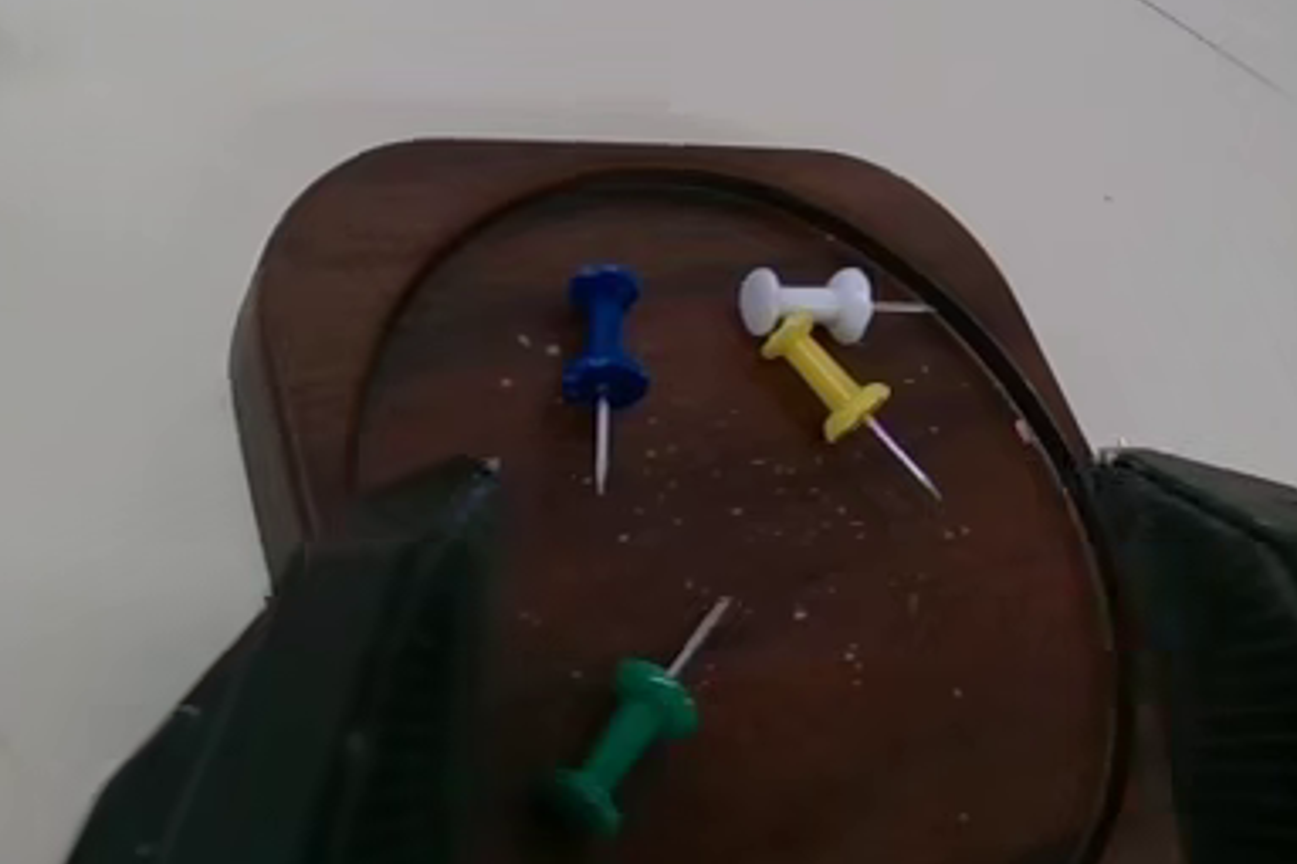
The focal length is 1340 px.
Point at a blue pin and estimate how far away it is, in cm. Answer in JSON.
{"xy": [604, 377], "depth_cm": 13.9}
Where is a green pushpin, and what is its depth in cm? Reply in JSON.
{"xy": [658, 709], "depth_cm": 12.1}
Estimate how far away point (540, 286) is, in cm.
14.4
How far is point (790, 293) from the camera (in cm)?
15.8
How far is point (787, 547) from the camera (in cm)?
14.4
